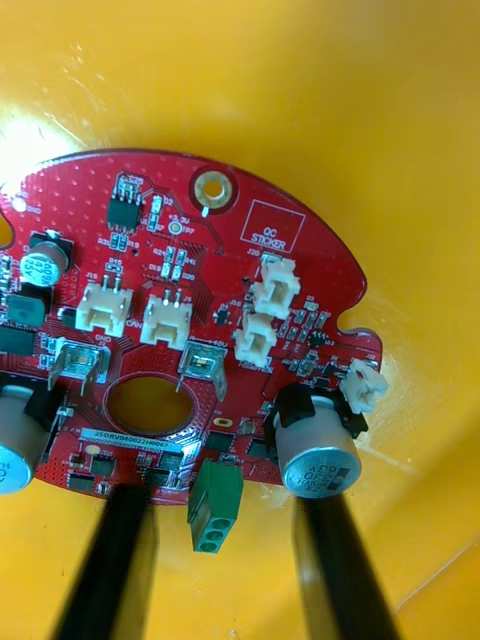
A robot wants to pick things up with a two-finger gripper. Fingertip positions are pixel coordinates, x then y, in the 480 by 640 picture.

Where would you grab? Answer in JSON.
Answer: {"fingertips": [[152, 474], [265, 506]]}

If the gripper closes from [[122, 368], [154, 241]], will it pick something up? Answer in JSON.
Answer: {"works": true}

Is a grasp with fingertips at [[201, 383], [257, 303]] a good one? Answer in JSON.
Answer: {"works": false, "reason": "misses"}

